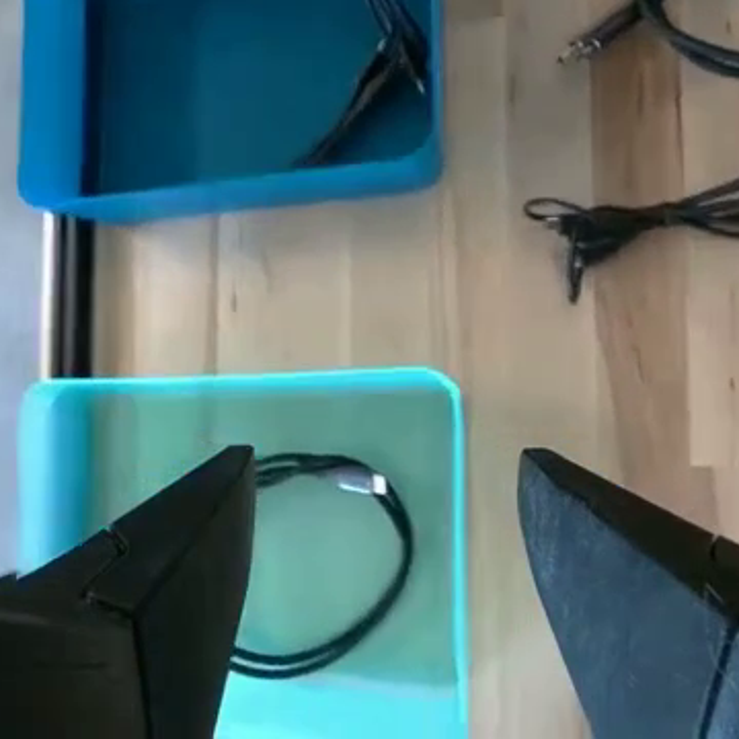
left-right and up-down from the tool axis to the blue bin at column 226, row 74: Left 3.2 inches, then up 3.7 inches
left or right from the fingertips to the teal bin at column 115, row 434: Left
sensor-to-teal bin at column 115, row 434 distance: 17.3 inches
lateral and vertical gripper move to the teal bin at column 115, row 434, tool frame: Left 6.1 inches, then down 5.1 inches
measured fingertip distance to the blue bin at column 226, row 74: 15.5 inches
